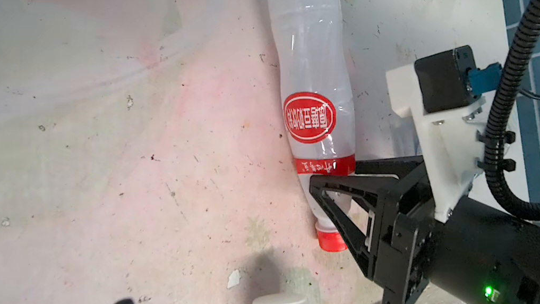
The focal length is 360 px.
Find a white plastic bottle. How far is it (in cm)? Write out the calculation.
Pixel: (310, 66)
Edges: (283, 117), (354, 108)
Size in pixels = √((354 − 283)² + (117 − 108)²) = 72 px
Actual size ≈ 5.4 cm
Distance from the camera = focal length × actual size / size in pixels = 360 × 5.4 / 72 = 27.0 cm
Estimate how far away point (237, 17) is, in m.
0.290
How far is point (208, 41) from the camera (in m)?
0.271
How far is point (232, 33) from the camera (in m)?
0.285
